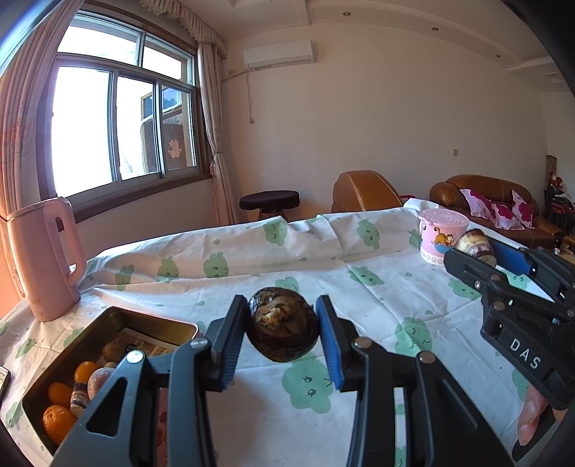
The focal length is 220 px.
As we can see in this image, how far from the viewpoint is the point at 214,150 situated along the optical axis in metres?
2.087

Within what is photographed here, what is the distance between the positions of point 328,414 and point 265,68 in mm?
2851

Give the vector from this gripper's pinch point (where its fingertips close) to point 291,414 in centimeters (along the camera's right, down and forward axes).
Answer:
(0.9, 10.0, 0.7)

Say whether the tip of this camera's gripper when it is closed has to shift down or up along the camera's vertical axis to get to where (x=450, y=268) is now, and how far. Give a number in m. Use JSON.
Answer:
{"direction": "up", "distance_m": 0.019}

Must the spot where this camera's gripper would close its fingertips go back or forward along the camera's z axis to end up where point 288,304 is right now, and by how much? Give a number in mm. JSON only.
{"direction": "back", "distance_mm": 27}

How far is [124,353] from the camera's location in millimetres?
189

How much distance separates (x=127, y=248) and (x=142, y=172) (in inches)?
54.97

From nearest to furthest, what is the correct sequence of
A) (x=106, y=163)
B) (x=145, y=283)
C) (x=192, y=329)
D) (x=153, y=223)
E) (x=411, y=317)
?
1. (x=192, y=329)
2. (x=411, y=317)
3. (x=145, y=283)
4. (x=106, y=163)
5. (x=153, y=223)

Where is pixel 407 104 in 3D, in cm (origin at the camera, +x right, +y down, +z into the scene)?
(144.5, -161.8, 182.4)

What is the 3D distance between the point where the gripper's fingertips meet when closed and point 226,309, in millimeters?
171

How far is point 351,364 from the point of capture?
0.230ft

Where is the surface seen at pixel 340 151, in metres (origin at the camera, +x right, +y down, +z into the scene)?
(0.649, -1.036, 2.194)

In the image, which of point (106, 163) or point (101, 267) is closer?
point (101, 267)

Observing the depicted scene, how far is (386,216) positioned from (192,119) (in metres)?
2.219

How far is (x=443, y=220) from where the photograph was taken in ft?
0.993

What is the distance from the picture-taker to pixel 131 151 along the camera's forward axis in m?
1.245

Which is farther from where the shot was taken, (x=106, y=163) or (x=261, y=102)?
(x=261, y=102)

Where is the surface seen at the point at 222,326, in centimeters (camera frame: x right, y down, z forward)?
(-2.6, 3.5, 8.9)

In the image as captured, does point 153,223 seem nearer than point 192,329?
No

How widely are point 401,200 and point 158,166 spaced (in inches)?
72.50

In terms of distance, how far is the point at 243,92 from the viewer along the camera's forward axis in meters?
2.097

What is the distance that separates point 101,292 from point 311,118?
243.5 cm

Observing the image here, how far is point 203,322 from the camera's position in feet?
0.821

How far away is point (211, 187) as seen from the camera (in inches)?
87.72

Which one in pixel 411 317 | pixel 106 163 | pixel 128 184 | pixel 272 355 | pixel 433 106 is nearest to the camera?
pixel 272 355

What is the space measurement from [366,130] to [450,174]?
3.964ft

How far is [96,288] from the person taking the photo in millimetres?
312
